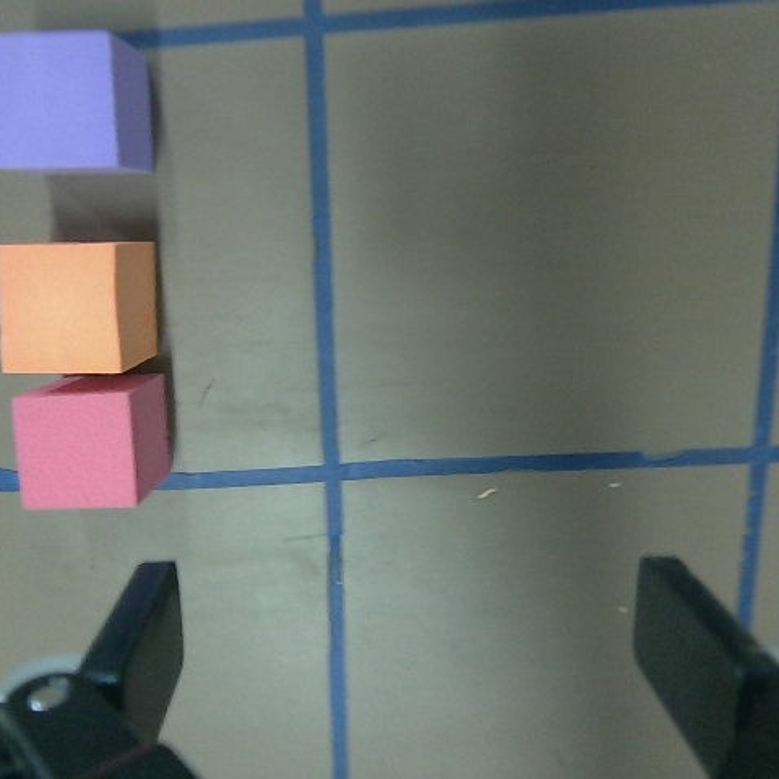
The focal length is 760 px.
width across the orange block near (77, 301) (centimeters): 7.8
